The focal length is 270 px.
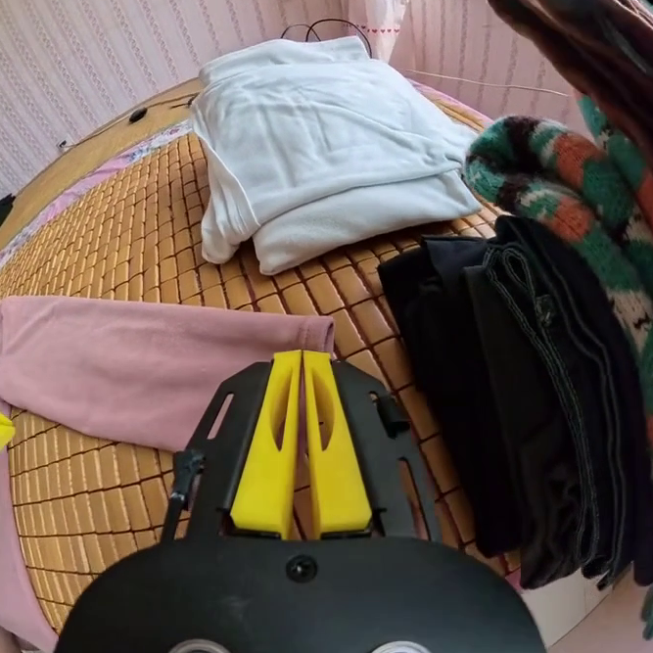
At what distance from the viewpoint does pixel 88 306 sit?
238 mm

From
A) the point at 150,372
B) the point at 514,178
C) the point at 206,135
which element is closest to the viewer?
the point at 514,178

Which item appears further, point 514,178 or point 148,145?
point 148,145

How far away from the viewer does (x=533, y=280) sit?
0.132 metres

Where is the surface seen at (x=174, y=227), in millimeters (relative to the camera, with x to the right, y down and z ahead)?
(-205, -140, 330)

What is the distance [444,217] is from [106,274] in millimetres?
431

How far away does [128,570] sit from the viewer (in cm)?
3.2

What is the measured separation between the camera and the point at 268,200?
0.776ft

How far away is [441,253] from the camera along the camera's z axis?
0.214m

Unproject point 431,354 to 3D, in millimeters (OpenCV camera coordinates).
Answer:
(73, 19, 183)

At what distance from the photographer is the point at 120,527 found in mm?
149

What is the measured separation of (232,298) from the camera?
256 millimetres

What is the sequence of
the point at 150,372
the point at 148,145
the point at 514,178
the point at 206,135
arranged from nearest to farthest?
the point at 514,178 < the point at 150,372 < the point at 206,135 < the point at 148,145

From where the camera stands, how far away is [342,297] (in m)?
0.243

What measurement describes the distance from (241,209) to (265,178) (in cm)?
3.9

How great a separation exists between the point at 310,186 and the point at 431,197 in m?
0.121

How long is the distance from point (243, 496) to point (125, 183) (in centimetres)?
66.0

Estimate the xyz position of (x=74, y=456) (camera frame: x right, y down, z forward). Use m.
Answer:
(-0.252, 0.126, 0.181)

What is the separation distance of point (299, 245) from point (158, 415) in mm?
193

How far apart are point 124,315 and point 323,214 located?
21.6cm

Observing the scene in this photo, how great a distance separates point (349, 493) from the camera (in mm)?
61

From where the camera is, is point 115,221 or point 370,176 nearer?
point 370,176

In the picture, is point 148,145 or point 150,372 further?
point 148,145
